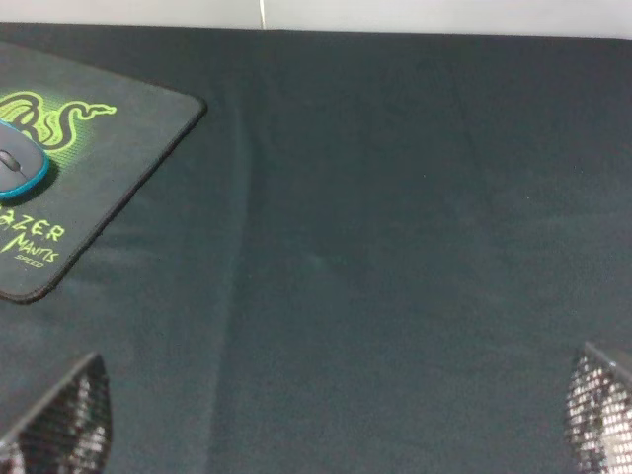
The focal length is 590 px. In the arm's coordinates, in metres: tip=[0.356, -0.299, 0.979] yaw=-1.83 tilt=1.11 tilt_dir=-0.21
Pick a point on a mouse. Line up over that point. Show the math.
Mouse: pixel (25, 163)
Spot straight below the gripper: below the picture
Offset right in the picture ≈ -0.252 m
Offset up in the picture ≈ 0.305 m
Picture right, in the arm's axes = (cos(yaw), sin(yaw)) = (cos(-1.83), sin(-1.83)) = (-0.256, -0.967)
Picture up, in the arm's axes = (-sin(yaw), cos(yaw)) = (0.967, -0.256)
Move = offset right × picture right + offset up × picture up = -0.252 × (-0.256, -0.967) + 0.305 × (0.967, -0.256) = (0.359, 0.166) m
New position = tip + move = (0.356, -0.299) + (0.359, 0.166) = (0.715, -0.133) m
Distance to move = √(0.359² + 0.166²) = 0.396 m
Lined up to begin with (within 0.02 m)? 0.396 ≥ 0.02, so no
